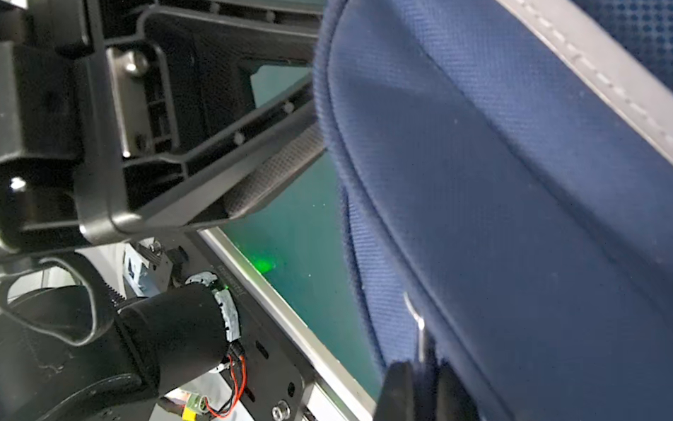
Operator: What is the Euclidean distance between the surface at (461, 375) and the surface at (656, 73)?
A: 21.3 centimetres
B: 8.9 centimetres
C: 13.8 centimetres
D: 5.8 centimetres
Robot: D
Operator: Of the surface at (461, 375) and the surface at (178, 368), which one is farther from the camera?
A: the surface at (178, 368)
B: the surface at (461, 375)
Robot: A
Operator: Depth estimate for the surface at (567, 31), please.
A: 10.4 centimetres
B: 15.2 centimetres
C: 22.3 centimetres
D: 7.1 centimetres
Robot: D
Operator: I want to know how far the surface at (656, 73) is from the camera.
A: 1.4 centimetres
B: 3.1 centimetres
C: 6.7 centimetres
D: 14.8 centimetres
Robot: C
